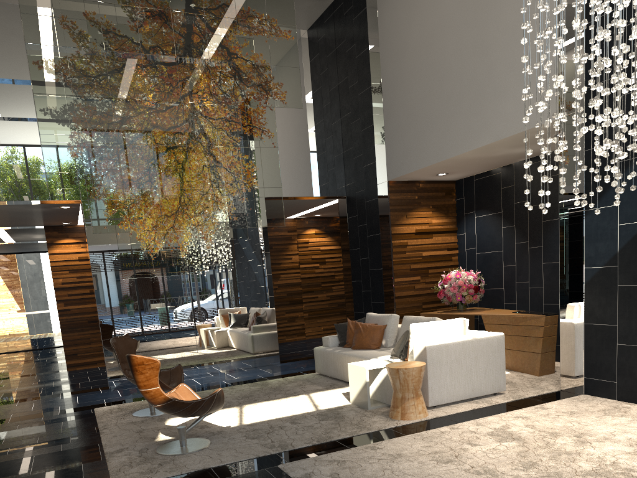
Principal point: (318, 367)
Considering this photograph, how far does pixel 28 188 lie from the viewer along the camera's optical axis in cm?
746

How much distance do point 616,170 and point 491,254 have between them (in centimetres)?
473

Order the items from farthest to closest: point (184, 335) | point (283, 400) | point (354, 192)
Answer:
point (354, 192) → point (184, 335) → point (283, 400)

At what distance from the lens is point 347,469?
157 inches

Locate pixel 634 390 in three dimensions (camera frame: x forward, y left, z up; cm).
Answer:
(506, -299, -21)

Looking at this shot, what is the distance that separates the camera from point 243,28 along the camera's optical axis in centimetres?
753

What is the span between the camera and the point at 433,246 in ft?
28.7

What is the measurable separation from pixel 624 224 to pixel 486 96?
2.40 m

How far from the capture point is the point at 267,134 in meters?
7.85

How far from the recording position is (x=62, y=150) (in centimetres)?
677

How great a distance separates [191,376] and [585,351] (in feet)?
19.0

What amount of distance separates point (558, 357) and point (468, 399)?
241 cm

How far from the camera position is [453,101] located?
6.72 meters

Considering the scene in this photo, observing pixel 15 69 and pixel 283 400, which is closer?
pixel 283 400

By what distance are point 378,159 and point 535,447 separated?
583cm

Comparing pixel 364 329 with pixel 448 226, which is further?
pixel 448 226

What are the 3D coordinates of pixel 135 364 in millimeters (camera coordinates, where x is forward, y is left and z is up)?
(4439, 1516, 29)

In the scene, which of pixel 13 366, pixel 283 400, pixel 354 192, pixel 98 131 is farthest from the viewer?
pixel 13 366

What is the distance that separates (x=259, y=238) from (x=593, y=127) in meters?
5.69

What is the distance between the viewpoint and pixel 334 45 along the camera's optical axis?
908cm

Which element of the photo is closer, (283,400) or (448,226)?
(283,400)

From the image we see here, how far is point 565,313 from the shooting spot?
222 inches

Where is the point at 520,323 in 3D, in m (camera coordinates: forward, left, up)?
(6.86, -2.58, 0.56)
